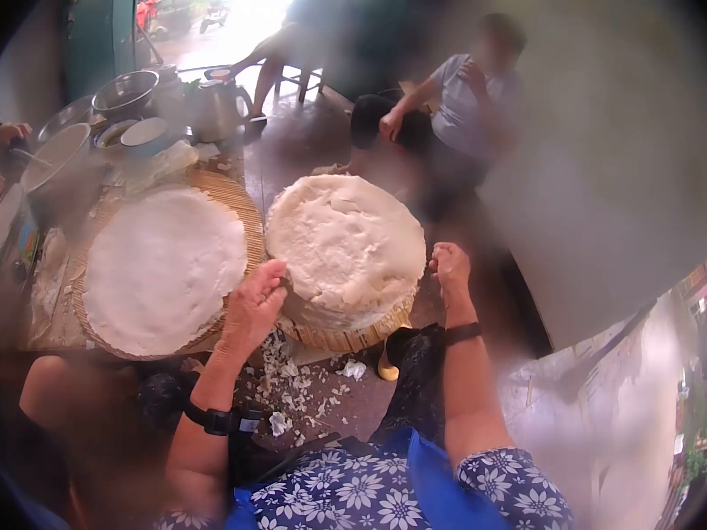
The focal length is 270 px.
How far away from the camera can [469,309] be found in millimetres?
409

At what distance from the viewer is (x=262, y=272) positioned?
1.116 ft

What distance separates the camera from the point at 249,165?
47.95 inches

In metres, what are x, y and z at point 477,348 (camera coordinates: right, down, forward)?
(0.193, 0.131, 0.379)

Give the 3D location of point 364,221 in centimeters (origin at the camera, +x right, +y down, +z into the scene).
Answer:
(2.5, -9.9, 60.9)

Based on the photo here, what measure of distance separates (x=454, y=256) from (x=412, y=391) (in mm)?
267

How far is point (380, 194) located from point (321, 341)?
38.7 centimetres

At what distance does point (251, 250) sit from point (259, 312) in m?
0.18

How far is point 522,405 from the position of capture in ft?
3.07

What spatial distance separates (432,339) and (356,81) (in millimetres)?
2141

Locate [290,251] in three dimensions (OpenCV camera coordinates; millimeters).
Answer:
(-128, -27, 537)

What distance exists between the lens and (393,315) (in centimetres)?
69.8

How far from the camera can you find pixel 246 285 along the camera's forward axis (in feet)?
1.07

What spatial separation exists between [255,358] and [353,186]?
613mm

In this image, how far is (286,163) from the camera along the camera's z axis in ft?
4.36

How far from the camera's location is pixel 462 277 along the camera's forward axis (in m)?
0.45

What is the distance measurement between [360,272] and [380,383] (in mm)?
504

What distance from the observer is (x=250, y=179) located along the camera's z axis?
1.18m
